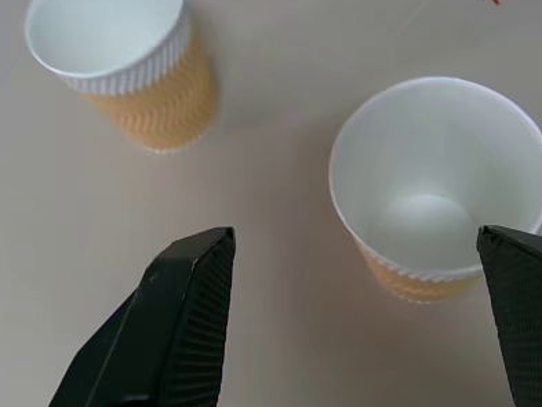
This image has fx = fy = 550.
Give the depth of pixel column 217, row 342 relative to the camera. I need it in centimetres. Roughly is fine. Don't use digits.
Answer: eight centimetres
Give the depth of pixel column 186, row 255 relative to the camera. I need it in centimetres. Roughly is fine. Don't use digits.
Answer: eight centimetres
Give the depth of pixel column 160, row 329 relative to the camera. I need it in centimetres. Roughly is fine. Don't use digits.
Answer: seven centimetres
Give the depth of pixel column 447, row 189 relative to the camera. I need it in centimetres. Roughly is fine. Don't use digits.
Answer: twenty-five centimetres
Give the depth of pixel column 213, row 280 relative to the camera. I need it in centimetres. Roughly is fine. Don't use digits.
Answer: eight centimetres
